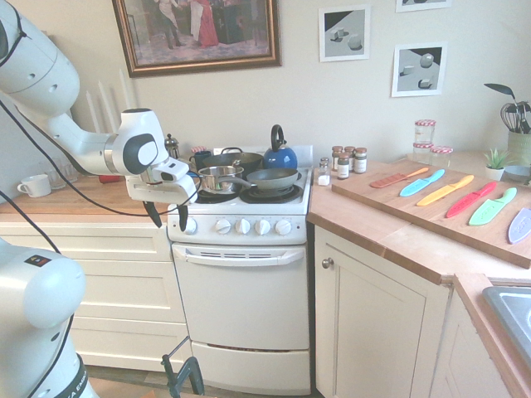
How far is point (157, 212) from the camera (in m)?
0.949
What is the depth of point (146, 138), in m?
0.736
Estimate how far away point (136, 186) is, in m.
0.897
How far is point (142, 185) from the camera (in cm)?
88.7
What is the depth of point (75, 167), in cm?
73.2
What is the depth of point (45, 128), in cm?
61.8
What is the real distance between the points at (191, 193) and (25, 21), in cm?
48.5
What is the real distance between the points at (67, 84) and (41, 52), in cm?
5.9
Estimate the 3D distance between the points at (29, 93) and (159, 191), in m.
0.411
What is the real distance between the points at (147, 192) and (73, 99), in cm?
38.0
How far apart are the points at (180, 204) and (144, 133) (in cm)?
21.9
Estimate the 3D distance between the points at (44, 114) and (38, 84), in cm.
7.3
